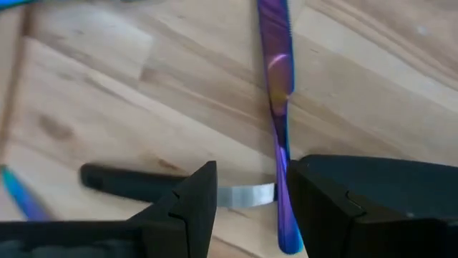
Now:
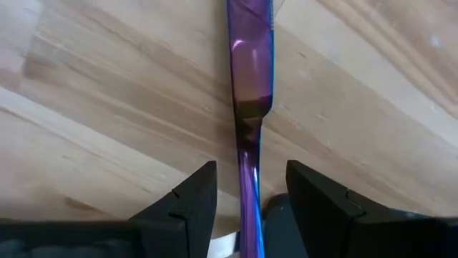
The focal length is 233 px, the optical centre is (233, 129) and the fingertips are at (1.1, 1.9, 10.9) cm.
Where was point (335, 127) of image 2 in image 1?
[346, 102]
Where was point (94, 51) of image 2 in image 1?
[181, 62]
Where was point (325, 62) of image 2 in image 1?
[333, 55]
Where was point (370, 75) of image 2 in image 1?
[370, 61]
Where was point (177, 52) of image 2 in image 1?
[229, 57]
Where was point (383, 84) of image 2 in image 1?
[382, 67]
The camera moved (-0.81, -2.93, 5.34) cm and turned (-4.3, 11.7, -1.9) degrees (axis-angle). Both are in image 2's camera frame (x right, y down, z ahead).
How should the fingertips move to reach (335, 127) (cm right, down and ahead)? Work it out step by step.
Same point in image 1: (346, 102)
Lens distortion: small
Without the rotation = (346, 102) rotated by (4.3, -11.7, 1.9) degrees = (294, 89)
Parallax in x = 294 - 335 = -41 px
Pixels from centre = 294 - 233 = 61 px
Depth = (focal length * move right - pixels from centre * move ahead) / parallax = (233 * (-0.81) - 61 * 5.34) / (-41) = (-188.73 - 325.74) / (-41) = -514.47 / (-41) = 12.5 cm
Right of the camera = (x - centre x) * depth / focal length = (335 - 233) * 12.5 / 233 = 5.5 cm
Down from the camera = (y - centre y) * depth / focal length = (127 - 129) * 12.5 / 233 = -0.1 cm
Offset = (right, down, depth) - fingertips = (5.5, -0.1, 12.5) - (1.1, 1.9, 10.9) = (4.4, -2.0, 1.6) cm
If I closed now, would that point be between the fingertips? no
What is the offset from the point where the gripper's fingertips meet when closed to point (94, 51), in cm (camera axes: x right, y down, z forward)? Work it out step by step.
Same point in image 1: (181, 62)
Lens distortion: small
Without the rotation = (181, 62) rotated by (4.3, -11.7, 1.9) degrees = (129, 34)
Parallax in x = 129 - 94 = 35 px
Pixels from centre = 129 - 233 = -104 px
Depth = (focal length * move right - pixels from centre * move ahead) / parallax = (233 * (-0.81) - (-104) * 5.34) / 35 = (-188.73 - (-555.36)) / 35 = 366.63 / 35 = 10.5 cm
Right of the camera = (x - centre x) * depth / focal length = (94 - 233) * 10.5 / 233 = -6.3 cm
Down from the camera = (y - centre y) * depth / focal length = (51 - 129) * 10.5 / 233 = -3.5 cm
Offset = (right, down, depth) - fingertips = (-6.3, -3.5, 10.5) - (1.1, 1.9, 10.9) = (-7.4, -5.4, -0.4) cm
If I closed now, would that point be between the fingertips? no
